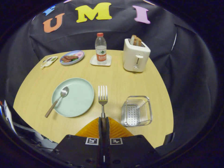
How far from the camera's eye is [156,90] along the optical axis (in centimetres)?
35.0

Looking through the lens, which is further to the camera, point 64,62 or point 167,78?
point 167,78

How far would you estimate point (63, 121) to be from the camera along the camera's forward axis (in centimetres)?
22.1

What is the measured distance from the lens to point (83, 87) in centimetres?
34.0

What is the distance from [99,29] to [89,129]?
2.673 feet

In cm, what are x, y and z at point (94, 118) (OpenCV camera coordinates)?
(-6.4, 14.9, 25.2)

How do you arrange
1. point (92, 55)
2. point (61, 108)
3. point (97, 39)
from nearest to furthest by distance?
point (61, 108) → point (97, 39) → point (92, 55)

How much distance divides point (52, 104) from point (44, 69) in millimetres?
462

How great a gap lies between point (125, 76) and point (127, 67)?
0.201 feet

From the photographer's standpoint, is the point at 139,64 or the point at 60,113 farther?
the point at 139,64

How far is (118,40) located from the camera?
630 millimetres

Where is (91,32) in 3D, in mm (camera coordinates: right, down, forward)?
(-180, -586, 550)

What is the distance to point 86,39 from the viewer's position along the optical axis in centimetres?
61.2

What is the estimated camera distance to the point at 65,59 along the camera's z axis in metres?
0.47

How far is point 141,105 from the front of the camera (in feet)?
0.94

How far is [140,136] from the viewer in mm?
62

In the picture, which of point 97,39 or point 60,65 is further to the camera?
point 60,65

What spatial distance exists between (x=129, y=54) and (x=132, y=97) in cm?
23.6

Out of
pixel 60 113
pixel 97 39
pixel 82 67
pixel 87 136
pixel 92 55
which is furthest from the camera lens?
pixel 92 55

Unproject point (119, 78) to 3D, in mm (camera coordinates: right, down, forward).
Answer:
(42, -33, 396)

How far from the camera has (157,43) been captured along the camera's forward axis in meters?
0.58

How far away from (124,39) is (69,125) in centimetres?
85.6

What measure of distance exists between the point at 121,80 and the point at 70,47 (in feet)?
2.41
